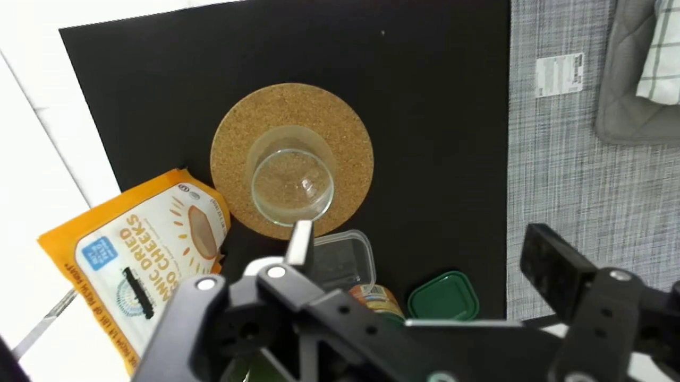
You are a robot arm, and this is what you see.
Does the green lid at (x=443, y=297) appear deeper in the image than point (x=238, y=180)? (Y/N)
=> Y
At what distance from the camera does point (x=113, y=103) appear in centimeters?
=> The depth is 40.0 cm.
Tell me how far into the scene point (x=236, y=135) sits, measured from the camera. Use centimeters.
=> Depth: 41.7 cm.
